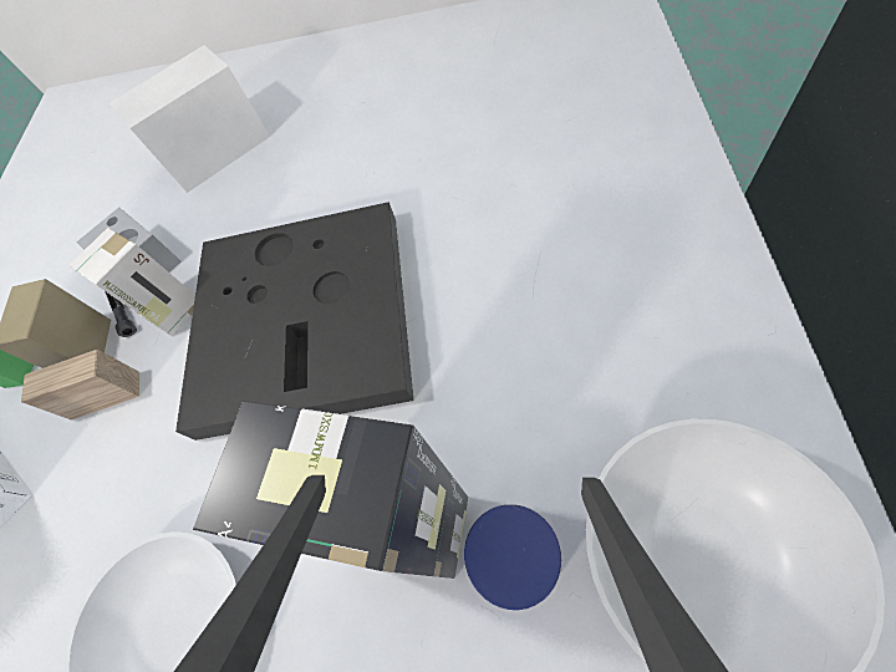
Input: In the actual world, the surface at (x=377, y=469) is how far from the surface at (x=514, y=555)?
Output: 12 centimetres
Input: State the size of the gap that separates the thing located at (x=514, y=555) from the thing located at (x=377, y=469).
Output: 1 centimetre
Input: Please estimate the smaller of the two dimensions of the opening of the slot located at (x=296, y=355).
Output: 2 centimetres
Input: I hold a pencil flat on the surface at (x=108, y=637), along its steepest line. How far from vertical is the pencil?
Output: 52 degrees
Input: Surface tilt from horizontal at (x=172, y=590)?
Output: 0 degrees
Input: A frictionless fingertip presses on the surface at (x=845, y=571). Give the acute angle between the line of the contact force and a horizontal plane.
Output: 24 degrees
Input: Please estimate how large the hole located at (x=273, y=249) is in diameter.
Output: 4 centimetres
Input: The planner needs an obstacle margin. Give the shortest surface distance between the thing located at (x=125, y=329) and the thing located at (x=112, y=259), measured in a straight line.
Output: 1 centimetre
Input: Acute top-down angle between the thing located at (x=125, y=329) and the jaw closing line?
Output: 54 degrees
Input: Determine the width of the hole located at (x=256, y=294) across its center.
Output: 2 centimetres
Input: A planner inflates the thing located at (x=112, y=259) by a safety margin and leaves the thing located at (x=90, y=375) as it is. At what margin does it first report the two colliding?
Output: 4 centimetres
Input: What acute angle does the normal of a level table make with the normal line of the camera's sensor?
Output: 29 degrees
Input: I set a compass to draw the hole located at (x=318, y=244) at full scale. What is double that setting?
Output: 1 centimetre
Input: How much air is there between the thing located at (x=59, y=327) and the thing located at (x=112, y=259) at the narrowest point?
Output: 4 centimetres
